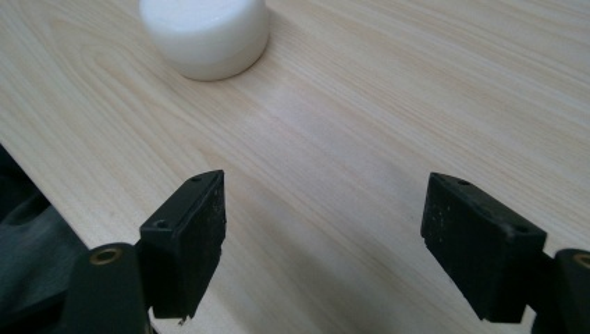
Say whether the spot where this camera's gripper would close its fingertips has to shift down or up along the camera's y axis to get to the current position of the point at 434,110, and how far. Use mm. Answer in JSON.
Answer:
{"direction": "up", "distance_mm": 36}

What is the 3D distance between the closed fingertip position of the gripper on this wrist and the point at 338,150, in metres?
0.042

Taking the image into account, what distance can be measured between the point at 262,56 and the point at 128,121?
8.4 centimetres

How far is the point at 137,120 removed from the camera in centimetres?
16.5

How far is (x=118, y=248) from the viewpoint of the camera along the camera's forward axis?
64 millimetres

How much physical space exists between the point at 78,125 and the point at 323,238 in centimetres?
14.6

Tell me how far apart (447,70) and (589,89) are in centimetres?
7.0

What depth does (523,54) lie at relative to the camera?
168 mm

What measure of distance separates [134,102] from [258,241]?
108 millimetres

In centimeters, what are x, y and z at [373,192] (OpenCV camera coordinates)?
(3.7, 1.2, 14.0)

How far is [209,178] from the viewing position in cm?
8.9

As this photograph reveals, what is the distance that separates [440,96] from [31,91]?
0.234 m

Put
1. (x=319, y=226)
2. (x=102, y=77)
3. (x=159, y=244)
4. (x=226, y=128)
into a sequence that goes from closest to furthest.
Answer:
(x=159, y=244) < (x=319, y=226) < (x=226, y=128) < (x=102, y=77)

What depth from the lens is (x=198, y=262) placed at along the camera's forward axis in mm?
75

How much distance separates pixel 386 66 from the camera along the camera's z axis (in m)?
0.170

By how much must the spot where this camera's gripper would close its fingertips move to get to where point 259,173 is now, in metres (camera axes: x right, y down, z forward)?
(-0.026, -0.003, 0.035)

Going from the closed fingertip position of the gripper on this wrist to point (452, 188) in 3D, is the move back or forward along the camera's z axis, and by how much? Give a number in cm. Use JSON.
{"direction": "back", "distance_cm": 2.8}

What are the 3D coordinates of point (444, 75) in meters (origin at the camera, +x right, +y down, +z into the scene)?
(0.082, -0.050, 0.165)

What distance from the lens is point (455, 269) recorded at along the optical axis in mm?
82

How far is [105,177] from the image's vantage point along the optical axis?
0.497 ft

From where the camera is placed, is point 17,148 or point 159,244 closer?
point 159,244

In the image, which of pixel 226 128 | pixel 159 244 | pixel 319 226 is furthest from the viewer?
pixel 226 128

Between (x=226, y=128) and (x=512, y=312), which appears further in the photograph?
(x=226, y=128)

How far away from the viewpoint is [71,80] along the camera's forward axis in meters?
0.180

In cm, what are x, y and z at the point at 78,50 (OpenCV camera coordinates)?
(-13.7, -7.3, 19.0)
